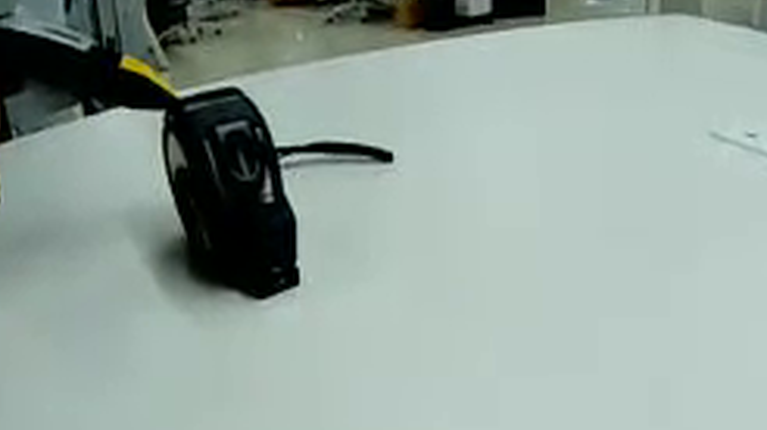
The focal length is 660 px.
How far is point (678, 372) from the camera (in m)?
0.245
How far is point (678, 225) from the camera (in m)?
0.354
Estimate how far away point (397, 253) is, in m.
0.340
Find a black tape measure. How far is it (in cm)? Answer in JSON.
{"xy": [222, 163], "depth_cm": 29.9}
